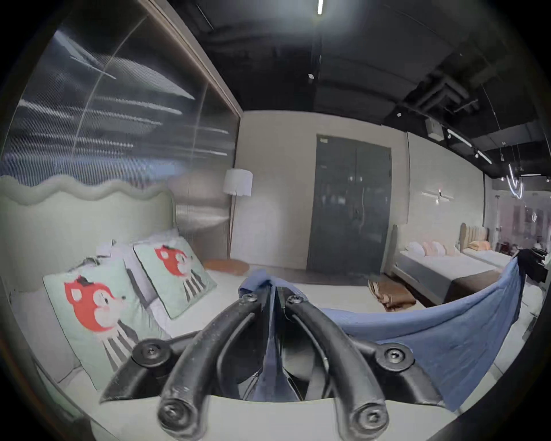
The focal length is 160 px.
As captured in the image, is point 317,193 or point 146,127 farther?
point 317,193

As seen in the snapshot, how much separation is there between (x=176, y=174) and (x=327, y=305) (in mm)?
1606

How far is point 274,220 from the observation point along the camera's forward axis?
8.784 ft

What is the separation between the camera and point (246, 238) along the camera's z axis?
2.725m

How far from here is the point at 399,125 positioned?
89.15 inches

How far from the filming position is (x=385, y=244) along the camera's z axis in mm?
2537

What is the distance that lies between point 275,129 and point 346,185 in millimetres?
1561

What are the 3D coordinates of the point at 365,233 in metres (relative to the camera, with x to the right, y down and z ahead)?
(1.558, 0.240, 2.571)

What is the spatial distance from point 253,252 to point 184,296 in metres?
2.042

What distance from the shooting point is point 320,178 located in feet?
8.445

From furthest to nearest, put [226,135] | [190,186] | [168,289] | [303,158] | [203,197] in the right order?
1. [303,158]
2. [226,135]
3. [203,197]
4. [190,186]
5. [168,289]

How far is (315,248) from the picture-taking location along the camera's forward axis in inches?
105.62

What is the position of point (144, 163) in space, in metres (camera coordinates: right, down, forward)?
(-0.959, -0.414, 0.896)

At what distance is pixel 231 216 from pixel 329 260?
6.076 ft

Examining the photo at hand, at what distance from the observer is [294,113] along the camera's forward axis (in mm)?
2512

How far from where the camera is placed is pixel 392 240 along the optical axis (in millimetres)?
2441

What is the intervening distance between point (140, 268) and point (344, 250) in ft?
9.065

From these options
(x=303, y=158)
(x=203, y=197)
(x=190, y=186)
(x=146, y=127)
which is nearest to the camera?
(x=146, y=127)

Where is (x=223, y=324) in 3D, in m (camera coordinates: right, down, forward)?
(-0.024, 0.049, 0.064)

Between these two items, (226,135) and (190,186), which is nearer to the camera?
(190,186)

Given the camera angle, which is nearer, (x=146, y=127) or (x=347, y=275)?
(x=146, y=127)

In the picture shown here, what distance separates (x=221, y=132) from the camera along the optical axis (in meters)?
2.093

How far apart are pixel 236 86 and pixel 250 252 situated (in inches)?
130.28
